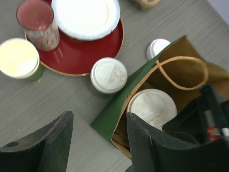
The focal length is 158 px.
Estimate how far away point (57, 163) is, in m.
0.096
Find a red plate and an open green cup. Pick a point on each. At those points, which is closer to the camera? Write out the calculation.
Red plate: at (83, 58), depth ≈ 49.5 cm
Open green cup: at (17, 58), depth ≈ 34.8 cm
Depths: 34.8 < 49.5
Closer to the camera: open green cup
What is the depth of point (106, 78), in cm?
37.5
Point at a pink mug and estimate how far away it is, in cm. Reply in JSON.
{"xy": [39, 22], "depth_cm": 36.9}
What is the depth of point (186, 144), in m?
0.072
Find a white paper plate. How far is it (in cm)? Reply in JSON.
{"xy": [86, 16], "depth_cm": 49.4}
